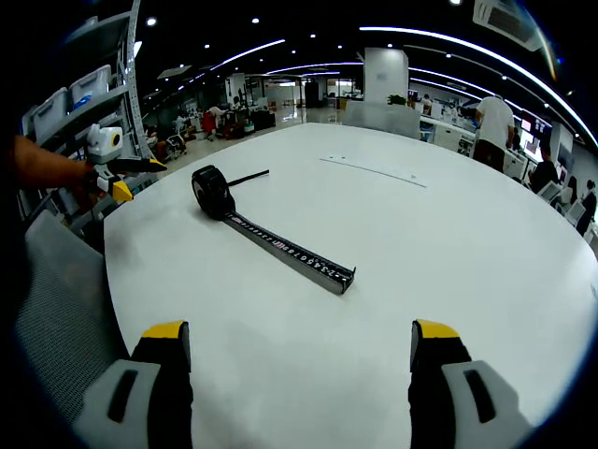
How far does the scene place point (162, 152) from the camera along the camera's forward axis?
3.054 m

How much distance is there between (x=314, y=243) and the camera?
26.9cm

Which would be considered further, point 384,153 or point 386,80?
point 386,80

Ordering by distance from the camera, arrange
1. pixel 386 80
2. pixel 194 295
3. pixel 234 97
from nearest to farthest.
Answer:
pixel 194 295, pixel 386 80, pixel 234 97

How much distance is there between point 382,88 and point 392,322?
5.866 m

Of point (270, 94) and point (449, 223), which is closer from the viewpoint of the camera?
point (449, 223)

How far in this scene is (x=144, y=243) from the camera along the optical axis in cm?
28.9

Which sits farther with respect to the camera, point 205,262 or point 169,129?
point 169,129

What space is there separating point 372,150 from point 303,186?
14.50 inches

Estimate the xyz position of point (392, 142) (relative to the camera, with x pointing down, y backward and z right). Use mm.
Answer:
(-378, -717, 392)

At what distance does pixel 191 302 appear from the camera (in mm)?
199

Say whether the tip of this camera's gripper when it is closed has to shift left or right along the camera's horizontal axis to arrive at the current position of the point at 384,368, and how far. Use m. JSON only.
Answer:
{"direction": "right", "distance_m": 0.072}

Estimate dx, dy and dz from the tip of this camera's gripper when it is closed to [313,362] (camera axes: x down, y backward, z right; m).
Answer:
(0.056, -0.023, 0.007)

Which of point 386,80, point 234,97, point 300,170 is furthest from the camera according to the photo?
point 234,97

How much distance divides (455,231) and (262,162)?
51.5cm

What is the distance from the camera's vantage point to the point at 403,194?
1.212ft

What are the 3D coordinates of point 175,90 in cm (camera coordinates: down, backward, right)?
(-425.4, -388.4, -380.2)

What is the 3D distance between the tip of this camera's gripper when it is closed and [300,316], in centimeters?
6.7

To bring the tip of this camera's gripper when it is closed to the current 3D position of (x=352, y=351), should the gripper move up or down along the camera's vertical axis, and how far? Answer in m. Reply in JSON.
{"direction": "down", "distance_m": 0.049}

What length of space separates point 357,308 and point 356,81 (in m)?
6.400

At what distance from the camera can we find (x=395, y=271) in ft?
0.728

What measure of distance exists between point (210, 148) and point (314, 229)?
4.194 metres

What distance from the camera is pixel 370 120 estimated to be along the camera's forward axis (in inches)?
36.83

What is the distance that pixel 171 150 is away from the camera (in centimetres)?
333.5

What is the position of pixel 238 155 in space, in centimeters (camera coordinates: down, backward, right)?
(-26.3, -63.0, -21.7)

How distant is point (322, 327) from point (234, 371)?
9.7 cm

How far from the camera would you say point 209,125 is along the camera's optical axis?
12.967 feet
